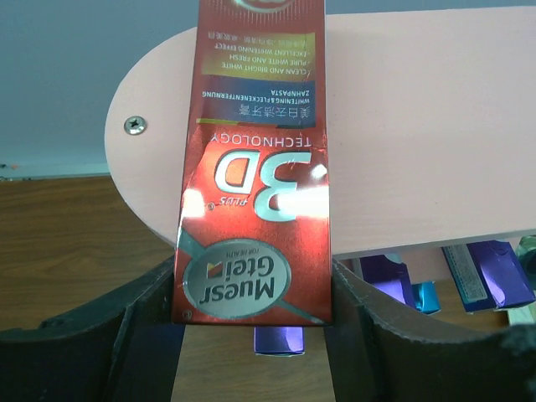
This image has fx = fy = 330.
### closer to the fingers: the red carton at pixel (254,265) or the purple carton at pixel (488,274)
That's the red carton.

